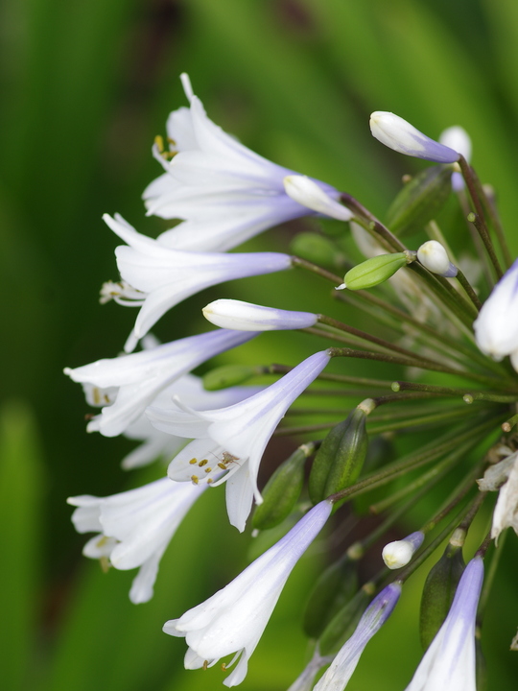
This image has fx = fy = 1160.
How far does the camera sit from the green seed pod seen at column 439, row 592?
Approximately 265 mm.

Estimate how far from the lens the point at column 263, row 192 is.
Approximately 303 mm.

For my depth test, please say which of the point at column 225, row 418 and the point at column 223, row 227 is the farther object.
The point at column 223, row 227.

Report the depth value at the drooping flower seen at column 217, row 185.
Approximately 299 mm.

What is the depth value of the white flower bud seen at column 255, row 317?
Approximately 262 mm.

